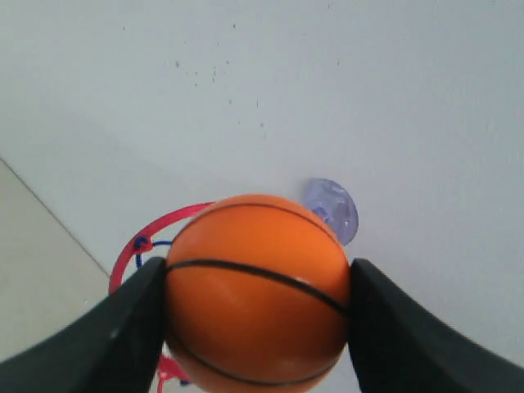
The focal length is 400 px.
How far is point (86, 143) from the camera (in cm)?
46.2
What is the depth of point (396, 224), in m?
0.218
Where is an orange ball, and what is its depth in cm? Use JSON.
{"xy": [257, 280], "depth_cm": 9.5}
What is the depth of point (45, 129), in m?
0.538
